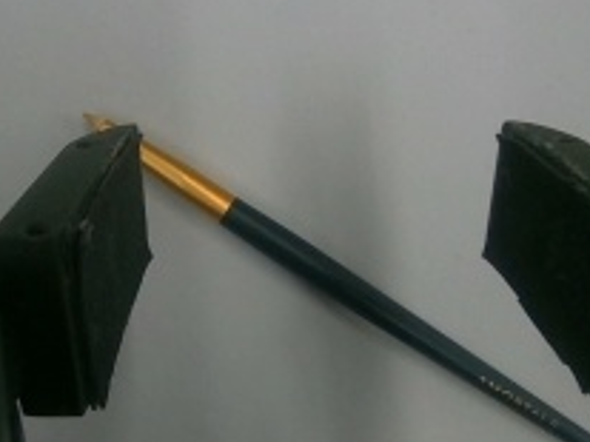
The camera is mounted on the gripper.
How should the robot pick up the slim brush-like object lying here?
Gently grip the middle of its handle.
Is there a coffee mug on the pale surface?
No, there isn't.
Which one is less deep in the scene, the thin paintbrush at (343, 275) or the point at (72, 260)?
the point at (72, 260)
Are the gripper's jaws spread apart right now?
Yes, the two jaws are open with a gap between them.
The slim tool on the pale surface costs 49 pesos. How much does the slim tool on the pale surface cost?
It costs 49 pesos.
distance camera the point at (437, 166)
15.7 cm
